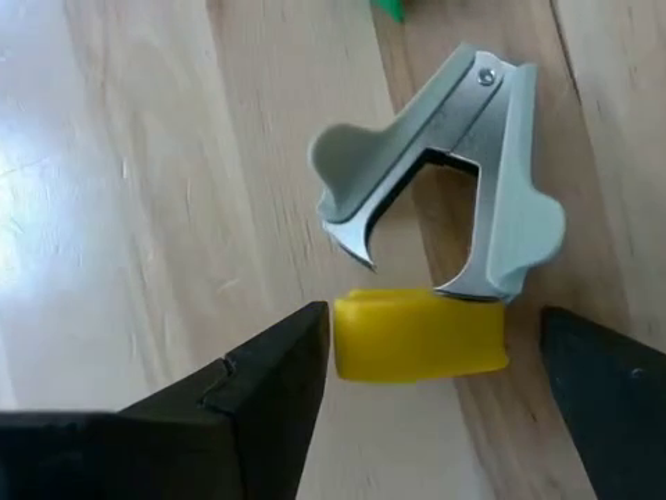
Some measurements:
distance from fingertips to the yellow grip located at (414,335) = 0.8 in
